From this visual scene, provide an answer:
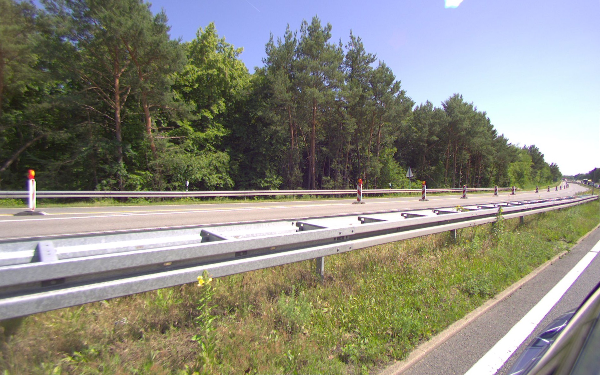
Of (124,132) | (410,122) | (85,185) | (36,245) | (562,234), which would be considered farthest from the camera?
(410,122)

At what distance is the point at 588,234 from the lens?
9.62 metres

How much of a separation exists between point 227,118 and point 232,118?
12.0 ft

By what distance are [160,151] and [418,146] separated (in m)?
42.6

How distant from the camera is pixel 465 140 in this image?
54518mm

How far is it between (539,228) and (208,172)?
21619 millimetres

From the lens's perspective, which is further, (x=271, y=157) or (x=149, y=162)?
(x=271, y=157)

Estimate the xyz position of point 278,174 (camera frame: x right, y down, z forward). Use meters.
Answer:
(-1.72, -0.87, 30.78)

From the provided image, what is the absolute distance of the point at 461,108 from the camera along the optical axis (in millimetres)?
47306

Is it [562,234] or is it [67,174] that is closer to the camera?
[562,234]

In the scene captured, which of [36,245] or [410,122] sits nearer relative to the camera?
[36,245]

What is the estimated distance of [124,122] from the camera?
90.4ft

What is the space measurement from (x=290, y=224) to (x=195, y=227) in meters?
2.50

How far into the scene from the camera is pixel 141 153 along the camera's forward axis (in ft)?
75.7

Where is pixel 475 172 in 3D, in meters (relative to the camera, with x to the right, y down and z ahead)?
(36.28, -2.22, 62.71)

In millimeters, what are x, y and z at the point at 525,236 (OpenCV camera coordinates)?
(5615, 1242, 7594)

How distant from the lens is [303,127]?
3186cm

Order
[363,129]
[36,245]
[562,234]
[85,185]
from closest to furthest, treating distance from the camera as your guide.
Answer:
1. [36,245]
2. [562,234]
3. [85,185]
4. [363,129]

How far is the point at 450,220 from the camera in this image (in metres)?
5.66

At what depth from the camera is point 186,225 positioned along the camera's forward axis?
824cm

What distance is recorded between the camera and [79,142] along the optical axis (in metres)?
21.8

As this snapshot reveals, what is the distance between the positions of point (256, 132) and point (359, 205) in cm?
1770

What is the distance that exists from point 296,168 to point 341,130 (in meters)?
6.76
